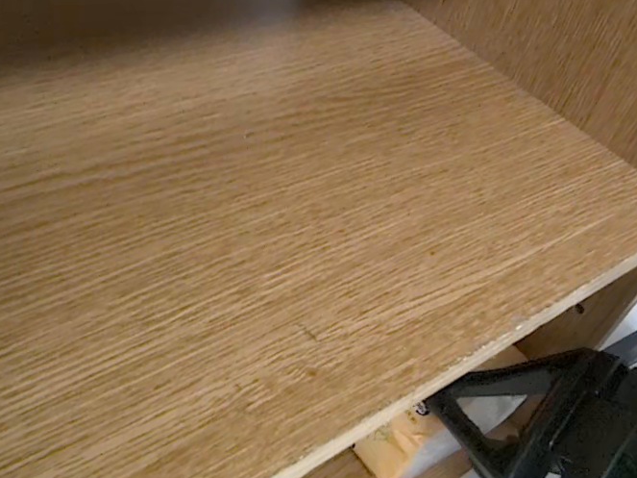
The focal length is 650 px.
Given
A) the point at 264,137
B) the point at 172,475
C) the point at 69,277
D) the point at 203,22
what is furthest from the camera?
the point at 203,22

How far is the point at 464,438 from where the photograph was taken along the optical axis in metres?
0.297

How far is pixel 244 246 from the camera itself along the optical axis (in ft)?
0.687

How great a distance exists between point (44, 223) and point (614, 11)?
0.768 feet

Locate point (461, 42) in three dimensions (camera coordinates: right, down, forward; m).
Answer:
(0.069, -0.088, 0.352)

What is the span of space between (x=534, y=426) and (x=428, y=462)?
93 millimetres

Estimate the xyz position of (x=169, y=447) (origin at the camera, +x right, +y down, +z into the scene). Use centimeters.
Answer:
(-3.7, 4.8, 15.1)

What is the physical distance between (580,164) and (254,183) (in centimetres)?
14.0

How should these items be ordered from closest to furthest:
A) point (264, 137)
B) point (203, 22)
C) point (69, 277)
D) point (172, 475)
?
point (172, 475), point (69, 277), point (264, 137), point (203, 22)

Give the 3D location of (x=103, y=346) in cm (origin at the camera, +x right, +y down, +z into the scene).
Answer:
(-5.9, 2.8, 16.9)

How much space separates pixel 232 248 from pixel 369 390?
0.210ft

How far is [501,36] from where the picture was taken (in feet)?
1.087

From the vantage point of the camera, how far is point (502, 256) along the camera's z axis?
0.760 ft

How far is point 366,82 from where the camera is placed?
1.001ft

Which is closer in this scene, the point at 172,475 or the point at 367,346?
the point at 172,475

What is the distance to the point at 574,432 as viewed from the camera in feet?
0.852

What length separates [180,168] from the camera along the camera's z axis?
0.767ft

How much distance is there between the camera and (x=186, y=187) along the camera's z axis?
22.7 centimetres

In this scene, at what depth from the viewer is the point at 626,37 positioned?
0.285 meters

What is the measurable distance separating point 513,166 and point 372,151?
58 mm

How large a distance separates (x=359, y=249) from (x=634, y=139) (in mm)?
141
